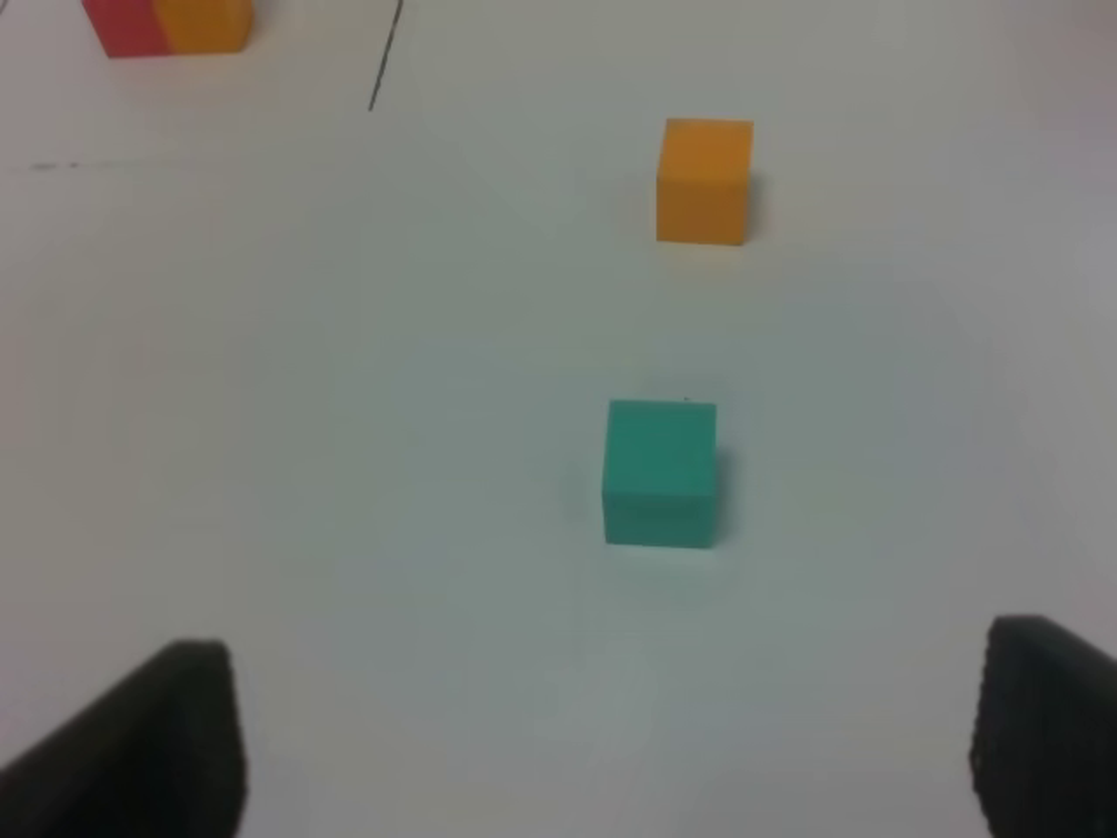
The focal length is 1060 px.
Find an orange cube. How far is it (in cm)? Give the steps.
Position in the image: (707, 180)
Edges: (698, 242), (708, 119)
Size in pixels = √((708 - 698)² + (242 - 119)²) = 123 px
Actual size ≈ 5.6 cm
Depth = focal length · actual size / size in pixels = 1060 · 5.6 / 123 = 48.3 cm
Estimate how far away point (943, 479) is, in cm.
42.2
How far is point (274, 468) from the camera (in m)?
0.445
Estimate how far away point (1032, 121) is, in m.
0.547
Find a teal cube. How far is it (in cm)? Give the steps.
Position in the image: (662, 473)
Edges: (659, 545), (664, 402)
Size in pixels = √((664 - 659)² + (545 - 402)²) = 143 px
Actual size ≈ 5.5 cm
Depth = focal length · actual size / size in pixels = 1060 · 5.5 / 143 = 40.8 cm
